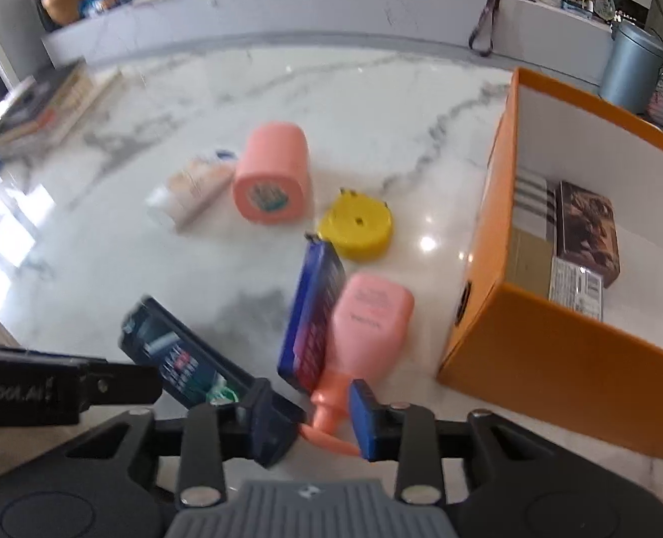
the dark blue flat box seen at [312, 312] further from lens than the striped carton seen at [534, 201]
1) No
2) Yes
1)

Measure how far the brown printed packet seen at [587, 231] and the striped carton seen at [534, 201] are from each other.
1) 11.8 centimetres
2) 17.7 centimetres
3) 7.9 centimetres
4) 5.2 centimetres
4)

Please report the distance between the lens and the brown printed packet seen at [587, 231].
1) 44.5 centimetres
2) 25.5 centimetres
2)

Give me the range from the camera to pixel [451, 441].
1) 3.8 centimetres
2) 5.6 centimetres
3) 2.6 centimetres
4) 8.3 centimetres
4)

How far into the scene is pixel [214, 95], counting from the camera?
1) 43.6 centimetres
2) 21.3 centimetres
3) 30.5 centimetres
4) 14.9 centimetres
1)

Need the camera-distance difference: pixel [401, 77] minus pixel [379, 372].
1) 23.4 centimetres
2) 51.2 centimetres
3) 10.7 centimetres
1)

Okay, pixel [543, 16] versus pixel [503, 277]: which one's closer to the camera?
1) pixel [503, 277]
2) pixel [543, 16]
1)

